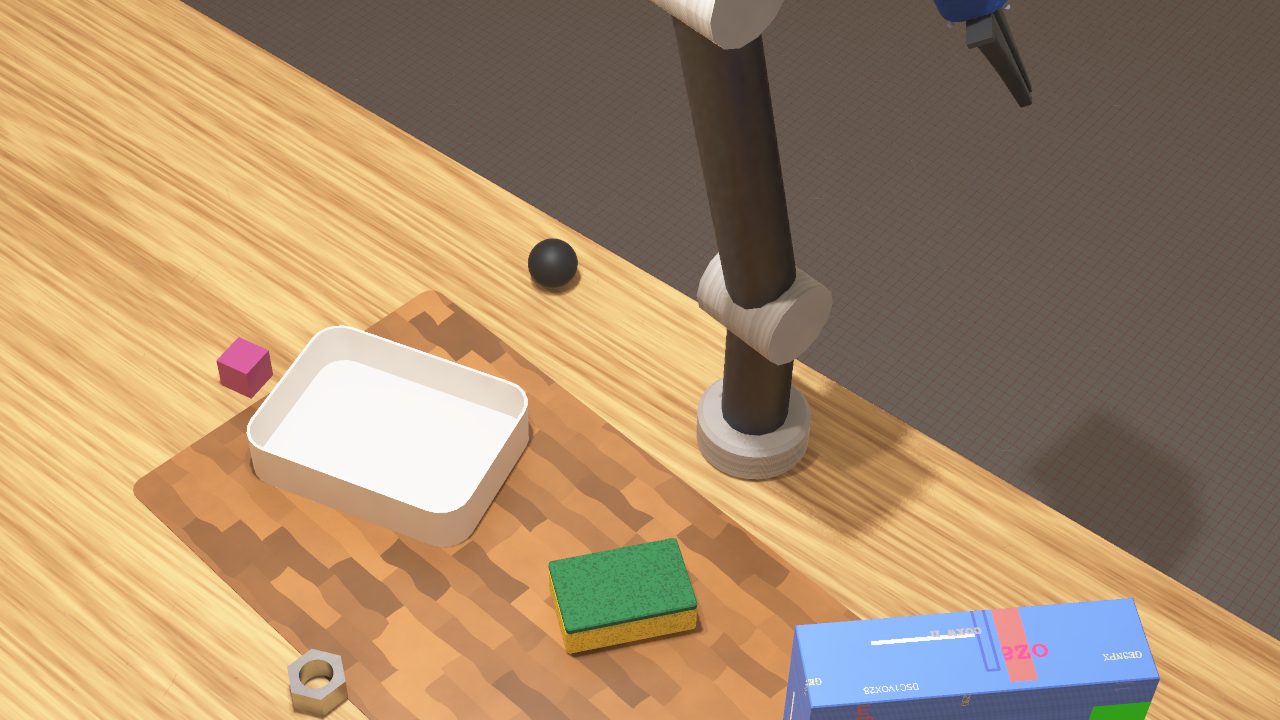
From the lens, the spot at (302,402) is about 5.2 ft away.
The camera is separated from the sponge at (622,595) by 4.7 ft.
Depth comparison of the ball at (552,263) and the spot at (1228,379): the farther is the spot at (1228,379).
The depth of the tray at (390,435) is 5.2 ft.
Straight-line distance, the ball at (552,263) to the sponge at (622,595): 1.1 ft.
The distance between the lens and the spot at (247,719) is 4.6 ft.
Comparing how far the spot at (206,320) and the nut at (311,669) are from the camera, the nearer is the nut at (311,669).
